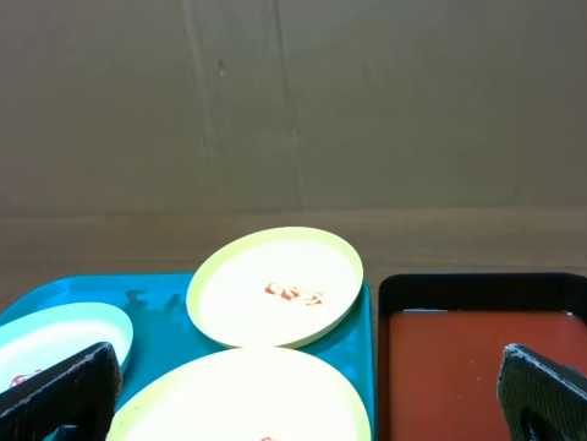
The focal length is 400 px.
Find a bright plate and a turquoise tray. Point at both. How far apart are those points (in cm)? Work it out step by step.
Bright plate: at (250, 393), depth ≈ 30.9 cm
Turquoise tray: at (148, 294), depth ≈ 47.2 cm
Offset across the image ≈ 15.2 cm
Depth offset = 47.2 − 30.9 = 16.3 cm
Distance = √(offset across the image² + depth offset²) = √(15.2² + 16.3²) = 22.3 cm
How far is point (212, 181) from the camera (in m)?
0.68
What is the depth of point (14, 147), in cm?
74.6
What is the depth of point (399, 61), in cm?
54.3
